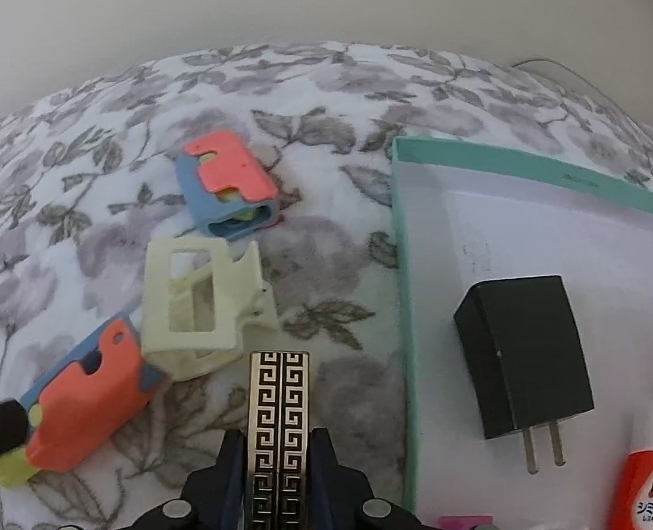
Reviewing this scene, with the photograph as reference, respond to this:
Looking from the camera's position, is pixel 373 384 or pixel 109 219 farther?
pixel 109 219

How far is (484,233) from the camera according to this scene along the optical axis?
16.8 cm

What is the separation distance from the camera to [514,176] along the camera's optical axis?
0.578 feet

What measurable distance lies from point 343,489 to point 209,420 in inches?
2.57

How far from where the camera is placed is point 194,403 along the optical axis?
0.413 feet

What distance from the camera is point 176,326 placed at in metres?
0.119

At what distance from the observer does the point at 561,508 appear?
3.72 inches

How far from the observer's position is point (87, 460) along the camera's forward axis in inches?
4.32

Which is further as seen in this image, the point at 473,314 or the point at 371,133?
the point at 371,133

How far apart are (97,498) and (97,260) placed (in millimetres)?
123

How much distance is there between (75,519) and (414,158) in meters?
0.224

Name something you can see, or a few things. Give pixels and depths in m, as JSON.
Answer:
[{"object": "teal box", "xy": [405, 294], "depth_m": 0.136}, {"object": "patterned clip", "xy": [279, 431], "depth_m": 0.105}]

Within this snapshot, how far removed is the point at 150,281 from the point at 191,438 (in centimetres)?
6.2

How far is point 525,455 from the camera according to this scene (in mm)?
109

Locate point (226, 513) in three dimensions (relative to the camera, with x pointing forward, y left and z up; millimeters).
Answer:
(69, 22, -58)

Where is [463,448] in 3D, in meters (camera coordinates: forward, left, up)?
(0.112, -0.051, -0.061)

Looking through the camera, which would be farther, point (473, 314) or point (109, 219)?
point (109, 219)

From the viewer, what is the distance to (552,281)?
0.387 feet
